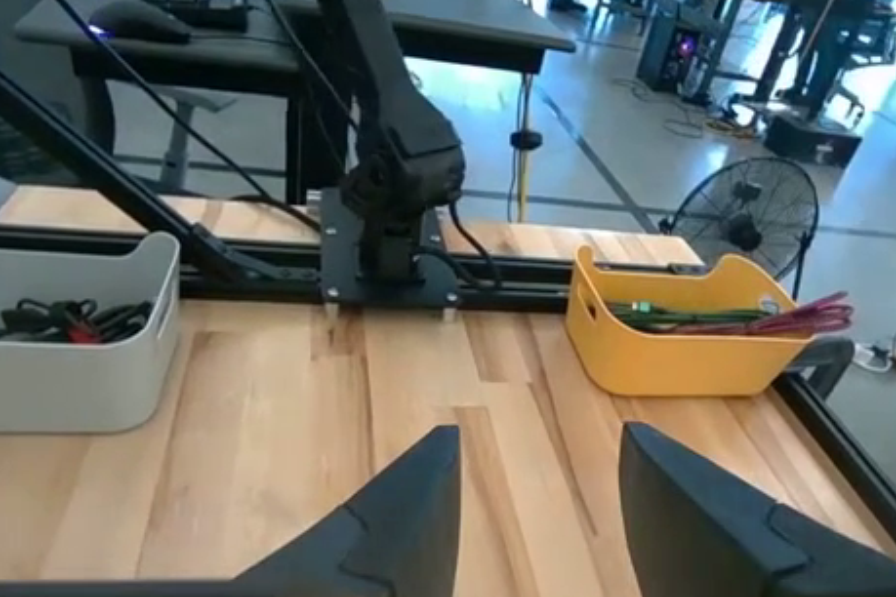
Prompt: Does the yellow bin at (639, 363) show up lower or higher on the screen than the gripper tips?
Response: higher

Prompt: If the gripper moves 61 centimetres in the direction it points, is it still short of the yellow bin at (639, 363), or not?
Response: no

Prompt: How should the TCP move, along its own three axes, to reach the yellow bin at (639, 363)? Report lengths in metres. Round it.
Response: right: 0.12 metres; down: 0.14 metres; forward: 0.38 metres

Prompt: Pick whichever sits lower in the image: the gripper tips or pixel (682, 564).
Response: pixel (682, 564)

